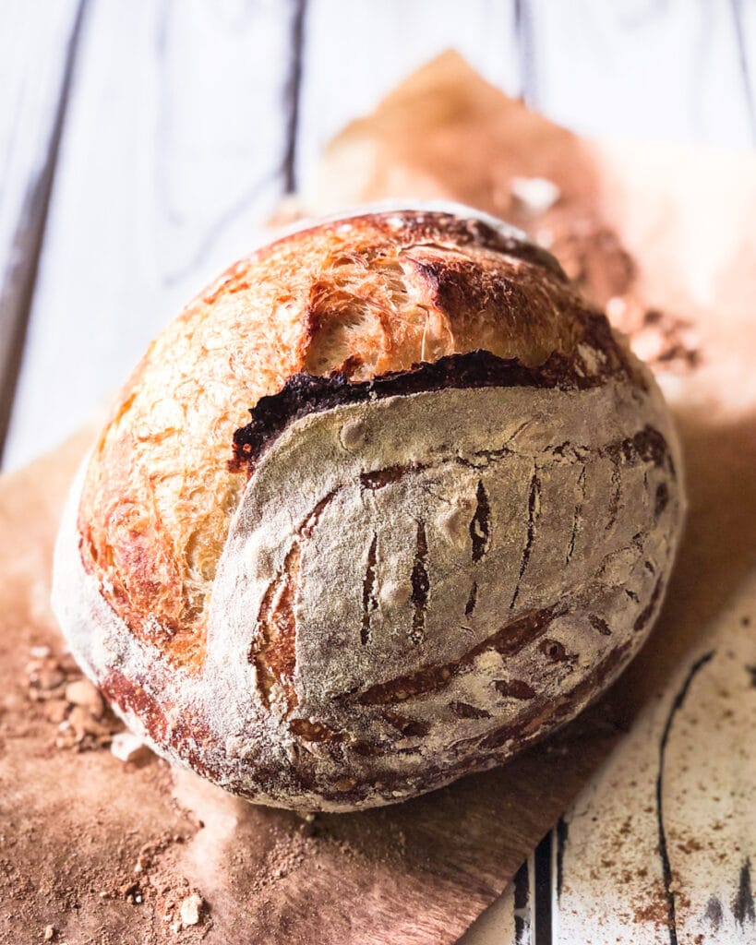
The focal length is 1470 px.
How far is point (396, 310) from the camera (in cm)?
51.3
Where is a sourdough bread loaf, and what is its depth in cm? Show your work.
Location: (369, 512)
Edge pixels: (114, 706), (610, 332)
Apparent size = sqrt((610 - 114)**2 + (706 - 332)**2) = 621 px
Actual size ~ 21.5 cm
Distance = focal length * actual size / apparent size = 1470 * 21.5 / 621 = 50.9 cm
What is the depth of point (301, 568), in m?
0.495
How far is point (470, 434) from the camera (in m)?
0.502
